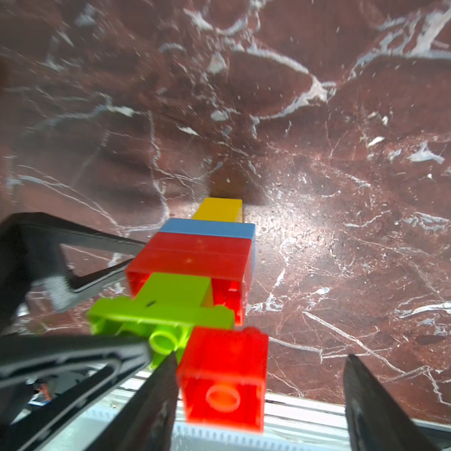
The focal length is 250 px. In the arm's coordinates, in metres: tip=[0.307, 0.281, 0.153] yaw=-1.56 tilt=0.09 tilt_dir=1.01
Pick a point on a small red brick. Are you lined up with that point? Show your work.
Small red brick: at (225, 375)
Going straight down, the gripper lands at: (262, 366)
Error right in the picture ≈ -0.013 m
Error up in the picture ≈ 0.000 m
Picture right, in the arm's axes = (cos(yaw), sin(yaw)) = (cos(-1.56), sin(-1.56)) = (0.011, -1.000)
Picture up, in the arm's axes = (-sin(yaw), cos(yaw)) = (1.000, 0.011)
Move = error right * picture right + error up * picture up = -0.013 * (0.011, -1.000) + 0.000 * (1.000, 0.011) = (0.000, 0.013) m
Goal = tip + move = (0.307, 0.281) + (0.000, 0.013) = (0.307, 0.294) m
Distance to move = sqrt(0.000^2 + 0.013^2) = 0.013 m
Lined up (within 0.02 m)? 0.013 < 0.02, so yes
